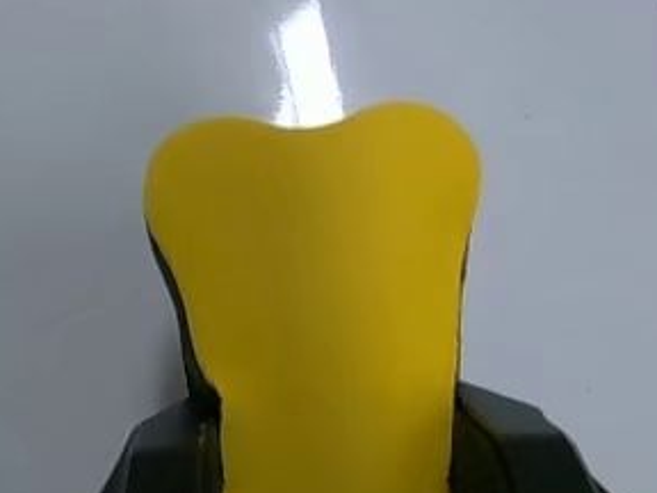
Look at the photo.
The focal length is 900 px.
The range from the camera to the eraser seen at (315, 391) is nine centimetres.
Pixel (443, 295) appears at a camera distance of ten centimetres.
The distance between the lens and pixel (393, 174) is ten centimetres.
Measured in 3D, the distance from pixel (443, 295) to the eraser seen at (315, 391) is two centimetres.
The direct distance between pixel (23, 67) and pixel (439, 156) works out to nine centimetres.
